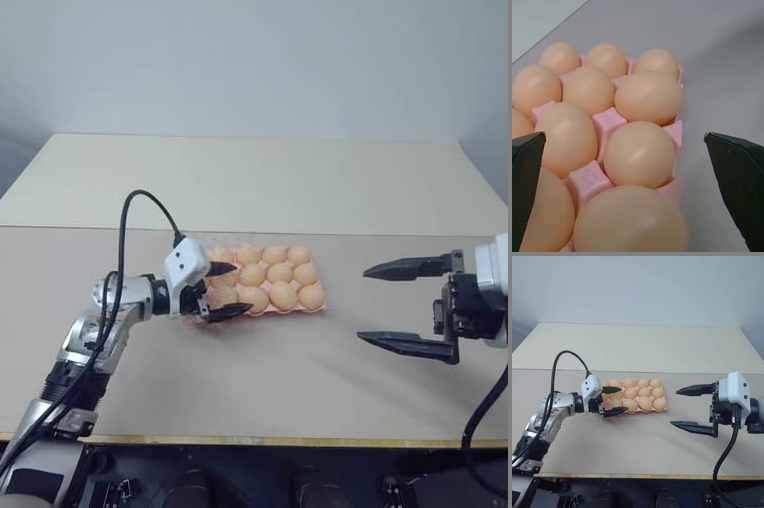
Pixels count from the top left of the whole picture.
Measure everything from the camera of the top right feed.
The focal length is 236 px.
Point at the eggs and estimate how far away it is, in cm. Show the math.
Location: (641, 152)
Endpoints: (605, 150), (675, 157)
Size in pixels = sqrt((675 - 605)**2 + (157 - 150)**2) = 70 px
True size ~ 3.8 cm
Depth = focal length * true size / size in pixels = 236 * 3.8 / 70 = 12.8 cm
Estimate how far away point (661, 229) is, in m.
0.092
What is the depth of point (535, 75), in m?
0.176
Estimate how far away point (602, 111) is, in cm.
16.0
